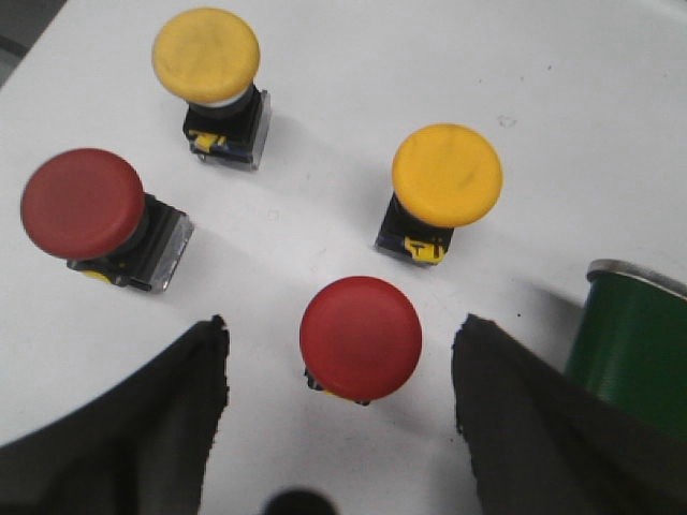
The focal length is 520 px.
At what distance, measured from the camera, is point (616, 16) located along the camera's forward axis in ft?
0.949

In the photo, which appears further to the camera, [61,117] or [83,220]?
[61,117]

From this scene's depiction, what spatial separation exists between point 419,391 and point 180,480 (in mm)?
155

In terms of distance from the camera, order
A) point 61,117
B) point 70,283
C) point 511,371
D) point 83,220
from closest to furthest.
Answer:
point 511,371
point 83,220
point 70,283
point 61,117

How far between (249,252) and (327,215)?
4.1 cm

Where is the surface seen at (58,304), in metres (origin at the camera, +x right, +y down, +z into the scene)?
(-0.126, 0.031, 0.234)

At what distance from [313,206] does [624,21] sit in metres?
0.199

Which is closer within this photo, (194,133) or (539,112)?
(194,133)

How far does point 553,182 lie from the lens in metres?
0.261

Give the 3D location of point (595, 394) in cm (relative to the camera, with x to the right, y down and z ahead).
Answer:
(7.9, 5.1, 16.8)

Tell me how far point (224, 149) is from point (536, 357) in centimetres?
17.4

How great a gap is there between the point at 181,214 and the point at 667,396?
0.620ft

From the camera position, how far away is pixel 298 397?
8.99 inches

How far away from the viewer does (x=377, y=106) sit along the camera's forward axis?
0.880 feet

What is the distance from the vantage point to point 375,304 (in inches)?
6.53

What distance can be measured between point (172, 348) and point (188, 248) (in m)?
0.148

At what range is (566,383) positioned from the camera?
3.44 inches

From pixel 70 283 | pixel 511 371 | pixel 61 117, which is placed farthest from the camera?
pixel 61 117

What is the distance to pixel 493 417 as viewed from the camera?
0.100m

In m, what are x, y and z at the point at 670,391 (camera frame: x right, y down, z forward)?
(0.103, 0.050, 0.167)

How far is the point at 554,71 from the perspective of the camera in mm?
278

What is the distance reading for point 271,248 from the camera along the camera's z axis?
0.245 meters

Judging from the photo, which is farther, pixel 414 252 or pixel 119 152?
pixel 119 152
